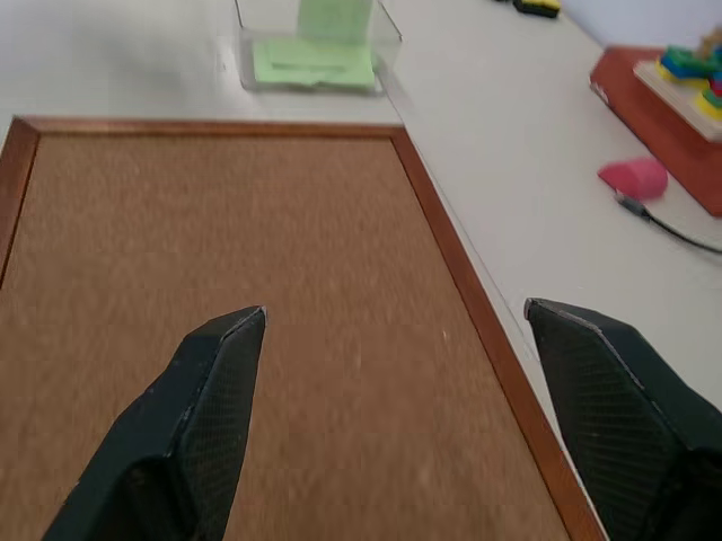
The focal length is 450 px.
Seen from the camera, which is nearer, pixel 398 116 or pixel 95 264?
pixel 95 264

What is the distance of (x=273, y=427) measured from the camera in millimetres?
214

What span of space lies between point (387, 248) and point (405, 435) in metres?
0.127

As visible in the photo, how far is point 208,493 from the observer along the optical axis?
0.067 meters

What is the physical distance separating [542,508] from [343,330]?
0.136 meters

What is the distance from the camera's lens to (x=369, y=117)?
0.418 m

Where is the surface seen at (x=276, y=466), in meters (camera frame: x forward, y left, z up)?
(0.203, 0.037, -0.090)

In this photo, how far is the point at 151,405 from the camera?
0.064 metres

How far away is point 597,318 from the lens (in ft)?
0.267

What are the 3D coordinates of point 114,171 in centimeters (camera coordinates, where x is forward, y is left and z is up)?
(29.3, 16.1, 6.6)

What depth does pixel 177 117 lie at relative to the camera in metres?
0.356

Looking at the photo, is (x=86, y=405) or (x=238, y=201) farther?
(x=238, y=201)

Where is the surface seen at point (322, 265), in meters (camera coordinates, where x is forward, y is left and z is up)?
(0.282, 0.022, 0.003)

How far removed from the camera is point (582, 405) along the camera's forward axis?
7.9 centimetres

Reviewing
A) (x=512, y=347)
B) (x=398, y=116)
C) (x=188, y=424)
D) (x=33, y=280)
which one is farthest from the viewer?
(x=398, y=116)

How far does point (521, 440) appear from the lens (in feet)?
0.787

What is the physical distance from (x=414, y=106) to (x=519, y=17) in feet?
1.207

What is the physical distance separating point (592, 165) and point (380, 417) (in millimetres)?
376

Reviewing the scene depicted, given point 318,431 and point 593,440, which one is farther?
point 318,431

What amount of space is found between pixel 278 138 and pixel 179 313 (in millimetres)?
179

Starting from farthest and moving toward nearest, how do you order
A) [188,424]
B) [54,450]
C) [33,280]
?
[33,280], [54,450], [188,424]

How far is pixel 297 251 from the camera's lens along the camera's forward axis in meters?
0.284

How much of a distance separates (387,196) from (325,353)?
0.145 metres
